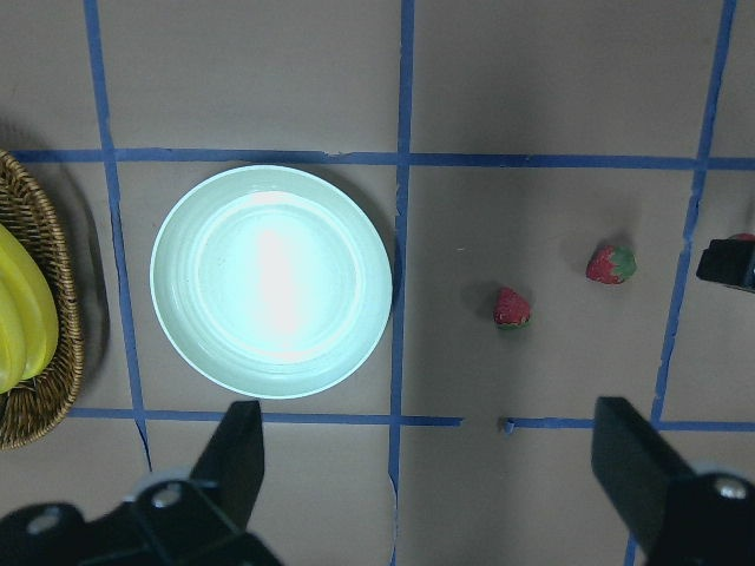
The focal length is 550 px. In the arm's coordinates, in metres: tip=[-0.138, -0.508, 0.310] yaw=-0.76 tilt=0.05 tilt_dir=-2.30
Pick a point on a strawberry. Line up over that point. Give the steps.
Strawberry: pixel (611, 265)
Where the gripper would land: (408, 232)
Gap right in the image ≈ 0.160 m
Gap up in the image ≈ -0.025 m
Image right, in the arm's axes = (cos(yaw), sin(yaw)) = (cos(-0.76), sin(-0.76)) = (0.725, -0.689)
Image up, in the arm's axes = (-sin(yaw), cos(yaw)) = (0.689, 0.725)
Move = gap right × image right + gap up × image up = 0.160 × (0.725, -0.689) + (-0.025) × (0.689, 0.725) = (0.099, -0.128) m
New position = tip + move = (-0.138, -0.508) + (0.099, -0.128) = (-0.039, -0.636) m
Length of the move = √(0.099² + (-0.128)²) = 0.162 m
Lined up before the move (within 0.02 m)? 0.162 ≥ 0.02, so no
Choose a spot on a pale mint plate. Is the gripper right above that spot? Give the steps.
Pale mint plate: pixel (271, 285)
Where the gripper would land: (408, 232)
Gap right in the image ≈ -0.115 m
Gap up in the image ≈ -0.043 m
Image right, in the arm's axes = (cos(yaw), sin(yaw)) = (cos(-0.76), sin(-0.76)) = (0.725, -0.689)
Image up, in the arm's axes = (-sin(yaw), cos(yaw)) = (0.689, 0.725)
Move = gap right × image right + gap up × image up = -0.115 × (0.725, -0.689) + (-0.043) × (0.689, 0.725) = (-0.113, 0.048) m
New position = tip + move = (-0.138, -0.508) + (-0.113, 0.048) = (-0.251, -0.460) m
Length of the move = √((-0.113)² + 0.048²) = 0.123 m
Lined up (within 0.02 m)? 0.123 ≥ 0.02, so no
